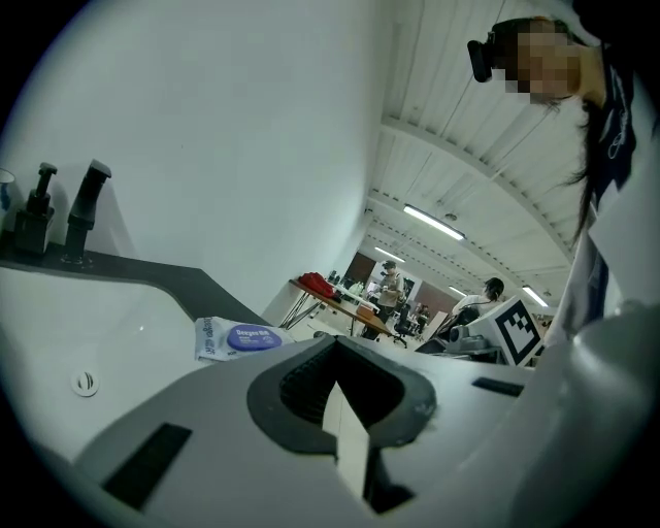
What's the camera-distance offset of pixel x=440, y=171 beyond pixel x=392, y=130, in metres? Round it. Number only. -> 0.4
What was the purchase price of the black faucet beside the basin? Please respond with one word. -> Unknown
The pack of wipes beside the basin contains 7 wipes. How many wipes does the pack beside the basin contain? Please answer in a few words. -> 7 wipes.
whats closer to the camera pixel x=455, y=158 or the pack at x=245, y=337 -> pack at x=245, y=337
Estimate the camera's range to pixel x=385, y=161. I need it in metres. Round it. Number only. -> 2.3
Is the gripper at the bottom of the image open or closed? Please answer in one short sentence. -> It is not possible to tell with certainty from this view.
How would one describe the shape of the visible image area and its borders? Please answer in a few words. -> Rounded fisheye view with dark corners.
